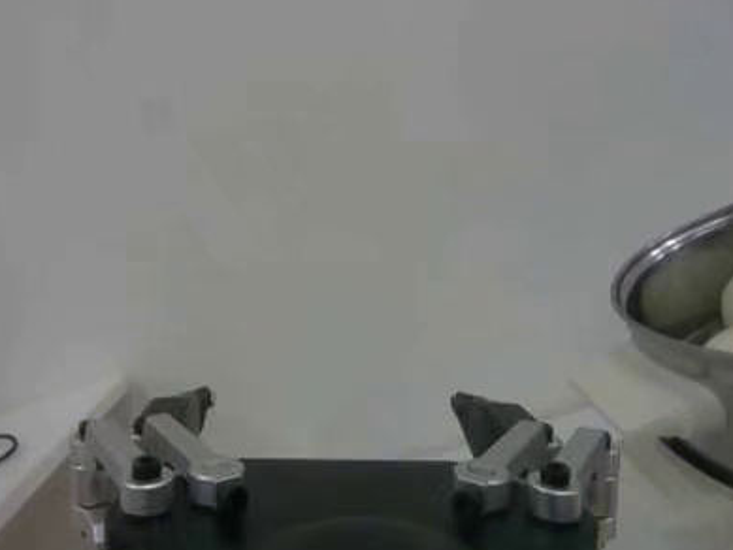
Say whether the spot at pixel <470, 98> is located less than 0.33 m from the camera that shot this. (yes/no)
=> no
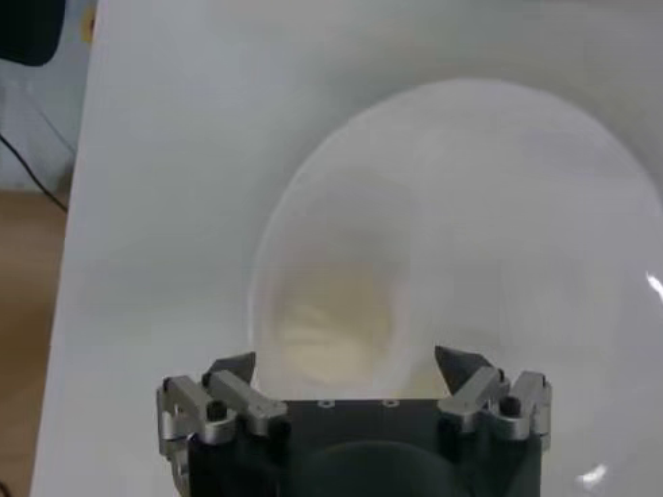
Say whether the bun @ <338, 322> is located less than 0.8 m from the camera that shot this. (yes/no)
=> yes
